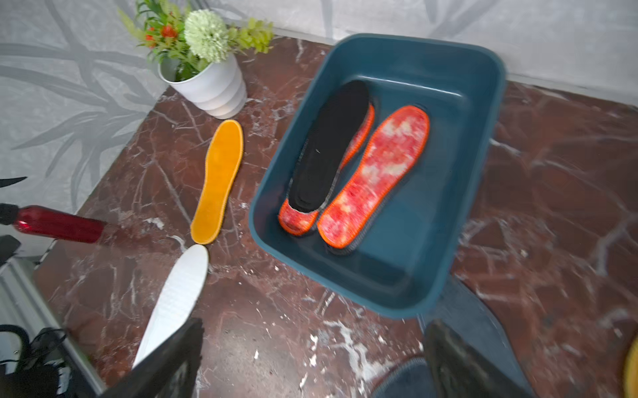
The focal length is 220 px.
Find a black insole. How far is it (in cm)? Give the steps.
Position in the image: (337, 122)
Edges: (297, 210), (356, 80)
Size in pixels = sqrt((356 - 297)**2 + (210 - 80)**2) = 143 px
True size ~ 23.2 cm
Depth = focal length * true size / size in pixels = 220 * 23.2 / 143 = 35.7 cm
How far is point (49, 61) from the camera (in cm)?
44.2
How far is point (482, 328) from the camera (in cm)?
26.2
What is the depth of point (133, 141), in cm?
52.8
